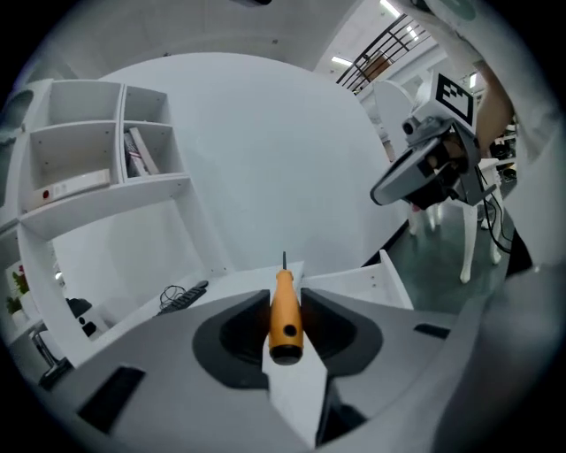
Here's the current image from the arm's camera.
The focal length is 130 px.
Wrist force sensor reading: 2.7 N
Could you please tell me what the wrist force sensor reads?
The wrist force sensor reads 2.7 N.
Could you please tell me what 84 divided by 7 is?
It is 12
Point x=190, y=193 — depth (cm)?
Roughly 54.8 cm.
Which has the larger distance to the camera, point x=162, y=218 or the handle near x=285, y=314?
Point x=162, y=218, by depth.
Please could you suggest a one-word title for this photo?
Screwdriver
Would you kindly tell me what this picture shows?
A gripper holds a screwdriver with an orange handle in front of a white desk with shelves, while another handheld device is visible at the right.
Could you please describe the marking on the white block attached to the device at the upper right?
It has a black and white blocky square marker printed on it.
